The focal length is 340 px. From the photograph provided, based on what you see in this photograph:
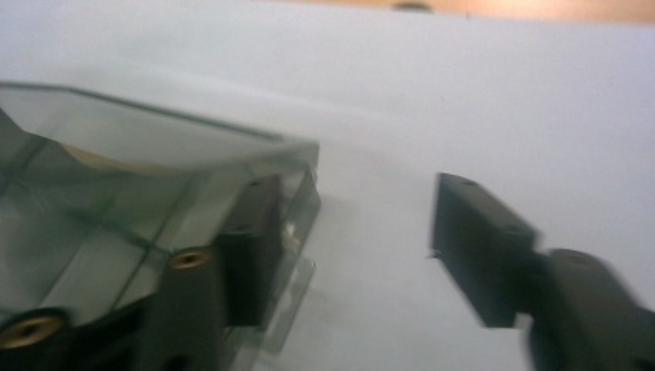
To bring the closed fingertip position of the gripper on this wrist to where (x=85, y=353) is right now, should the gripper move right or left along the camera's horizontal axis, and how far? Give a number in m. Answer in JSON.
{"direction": "left", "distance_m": 0.051}

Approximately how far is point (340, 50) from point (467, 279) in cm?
23.1

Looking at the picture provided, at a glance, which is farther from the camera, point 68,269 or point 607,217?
point 68,269

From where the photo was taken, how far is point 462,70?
0.24 metres

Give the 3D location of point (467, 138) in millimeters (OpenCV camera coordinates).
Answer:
(88, -29, 211)

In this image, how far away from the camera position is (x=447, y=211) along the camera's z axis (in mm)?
95

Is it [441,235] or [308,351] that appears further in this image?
[308,351]

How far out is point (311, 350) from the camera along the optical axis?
0.17 m

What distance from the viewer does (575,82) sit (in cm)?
21.6

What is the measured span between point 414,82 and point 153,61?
0.794 feet

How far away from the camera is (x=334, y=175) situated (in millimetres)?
216

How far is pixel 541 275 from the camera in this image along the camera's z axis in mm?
68

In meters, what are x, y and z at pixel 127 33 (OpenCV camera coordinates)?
(-0.208, -0.158, 0.348)

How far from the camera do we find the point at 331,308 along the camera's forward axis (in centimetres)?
17.6

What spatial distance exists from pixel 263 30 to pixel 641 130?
287mm

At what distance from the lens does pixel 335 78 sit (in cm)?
25.9

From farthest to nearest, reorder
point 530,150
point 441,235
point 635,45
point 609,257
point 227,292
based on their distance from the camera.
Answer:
point 635,45 → point 530,150 → point 609,257 → point 441,235 → point 227,292

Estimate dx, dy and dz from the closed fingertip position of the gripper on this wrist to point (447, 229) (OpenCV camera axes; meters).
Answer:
(0.025, 0.006, -0.018)

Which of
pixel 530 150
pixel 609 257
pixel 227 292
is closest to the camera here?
pixel 227 292

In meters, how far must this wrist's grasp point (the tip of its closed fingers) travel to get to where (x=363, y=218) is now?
0.09

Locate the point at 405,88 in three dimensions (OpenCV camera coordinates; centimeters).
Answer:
(5.6, -6.9, 24.0)

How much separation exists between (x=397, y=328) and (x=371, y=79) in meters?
0.17

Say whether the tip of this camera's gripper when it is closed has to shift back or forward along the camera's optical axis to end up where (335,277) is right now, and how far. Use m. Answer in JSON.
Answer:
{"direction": "forward", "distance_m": 0.071}

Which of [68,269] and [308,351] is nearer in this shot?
[308,351]

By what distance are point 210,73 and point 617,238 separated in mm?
301

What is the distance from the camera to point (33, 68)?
1.135ft

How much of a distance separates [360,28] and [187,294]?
0.895ft
